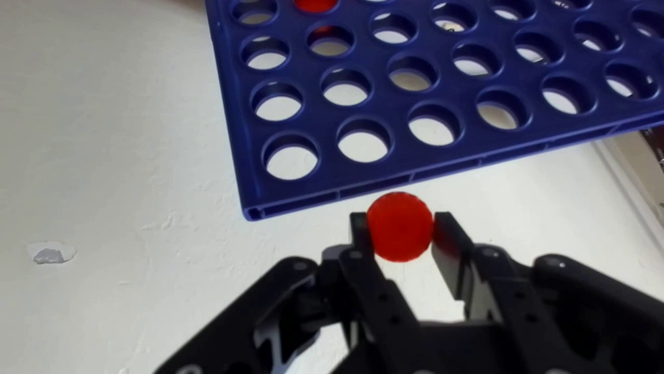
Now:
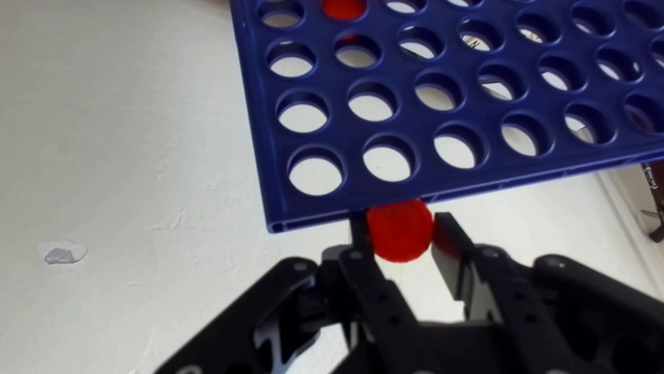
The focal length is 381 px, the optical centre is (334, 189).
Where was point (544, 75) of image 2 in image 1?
[520, 50]
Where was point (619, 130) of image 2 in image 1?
[600, 98]
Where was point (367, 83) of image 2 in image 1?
[340, 71]
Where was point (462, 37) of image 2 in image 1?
[436, 22]
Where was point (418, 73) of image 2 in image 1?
[391, 57]
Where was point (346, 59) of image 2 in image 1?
[320, 50]
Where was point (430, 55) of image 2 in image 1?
[404, 39]
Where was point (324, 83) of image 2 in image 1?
[298, 73]
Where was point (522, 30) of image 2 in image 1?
[496, 10]
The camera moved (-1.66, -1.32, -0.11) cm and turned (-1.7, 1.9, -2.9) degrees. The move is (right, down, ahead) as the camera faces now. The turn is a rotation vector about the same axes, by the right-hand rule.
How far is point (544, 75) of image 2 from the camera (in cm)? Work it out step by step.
In image 1: (520, 50)
Lens distortion: small
Without the rotation = (520, 50) rotated by (1.7, -1.9, 2.9) degrees = (514, 49)
Parallax in x = 514 − 544 = -30 px
Pixels from centre = 514 − 334 = 180 px
Depth = (focal length × move right − pixels from centre × move ahead) / parallax = (381 × (-1.66) − 180 × (-0.11)) / (-30) = (-632.46 − (-19.8)) / (-30) = -612.66 / (-30) = 20.4 cm
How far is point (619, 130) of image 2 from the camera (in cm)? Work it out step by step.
In image 1: (600, 98)
Lens distortion: small
Without the rotation = (600, 98) rotated by (1.7, -1.9, 2.9) degrees = (588, 101)
Parallax in x = 588 − 619 = -31 px
Pixels from centre = 588 − 334 = 254 px
Depth = (focal length × move right − pixels from centre × move ahead) / parallax = (381 × (-1.66) − 254 × (-0.11)) / (-31) = (-632.46 − (-27.94)) / (-31) = -604.52 / (-31) = 19.5 cm
